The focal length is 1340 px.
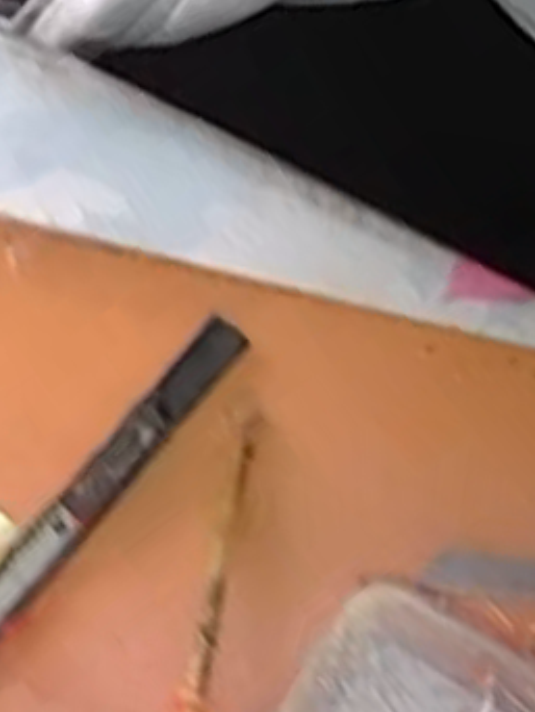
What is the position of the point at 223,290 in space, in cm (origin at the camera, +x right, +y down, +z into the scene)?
(-1.1, -1.6, 32.6)

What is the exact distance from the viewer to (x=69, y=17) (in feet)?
1.296

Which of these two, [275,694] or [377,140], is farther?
[377,140]

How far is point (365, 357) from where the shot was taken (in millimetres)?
321

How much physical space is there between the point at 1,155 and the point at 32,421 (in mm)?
70

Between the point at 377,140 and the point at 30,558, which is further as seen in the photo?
the point at 377,140

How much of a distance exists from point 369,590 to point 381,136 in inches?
8.40

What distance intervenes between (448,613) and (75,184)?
0.138m

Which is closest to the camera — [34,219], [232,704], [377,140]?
[232,704]

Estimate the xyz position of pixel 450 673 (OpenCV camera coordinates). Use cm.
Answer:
(4.2, 7.2, 30.4)

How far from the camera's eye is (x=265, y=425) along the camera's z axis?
0.315 m

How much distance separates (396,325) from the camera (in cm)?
32.4

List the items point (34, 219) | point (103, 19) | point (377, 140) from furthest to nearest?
point (377, 140), point (103, 19), point (34, 219)

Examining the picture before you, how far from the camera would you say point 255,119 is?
0.477 meters

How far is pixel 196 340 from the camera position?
32.1 cm

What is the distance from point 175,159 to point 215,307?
0.039 meters

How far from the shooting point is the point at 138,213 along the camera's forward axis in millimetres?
331

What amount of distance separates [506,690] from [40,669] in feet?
0.351

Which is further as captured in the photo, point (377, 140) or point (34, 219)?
point (377, 140)

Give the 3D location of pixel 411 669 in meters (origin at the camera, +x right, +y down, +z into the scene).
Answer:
(0.033, 0.072, 0.306)

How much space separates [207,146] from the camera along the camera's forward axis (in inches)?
13.19

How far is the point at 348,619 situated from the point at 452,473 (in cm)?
4.2

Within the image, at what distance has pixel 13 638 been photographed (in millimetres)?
307
